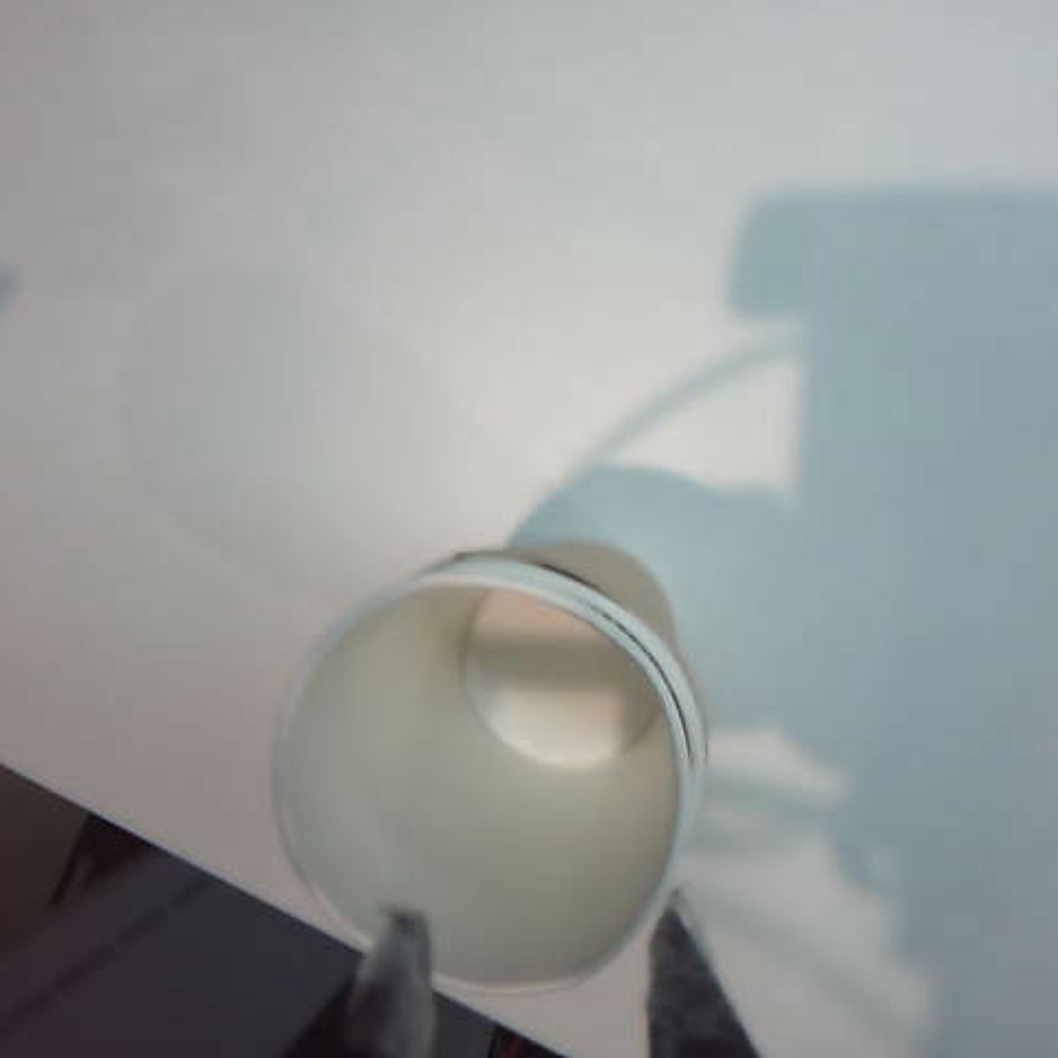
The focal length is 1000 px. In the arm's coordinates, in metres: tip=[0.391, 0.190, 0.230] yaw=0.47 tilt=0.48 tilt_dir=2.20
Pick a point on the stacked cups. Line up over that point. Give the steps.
Stacked cups: at (488, 794)
Spot straight below the gripper: (670, 612)
Gap right in the picture ≈ -0.041 m
Gap up in the picture ≈ -0.040 m
Picture right, in the arm's axes = (cos(yaw), sin(yaw)) = (cos(0.47), sin(0.47)) = (0.892, 0.453)
Picture up, in the arm's axes = (-sin(yaw), cos(yaw)) = (-0.453, 0.892)
Move = gap right * picture right + gap up * picture up = -0.041 * (0.892, 0.453) + (-0.040) * (-0.453, 0.892) = (-0.018, -0.054) m
Target = tip + move = (0.391, 0.190) + (-0.018, -0.054) = (0.373, 0.136) m
Length of the move = sqrt((-0.018)^2 + (-0.054)^2) = 0.057 m
Lined up before the move (within 0.02 m)? 0.057 >= 0.02, so no
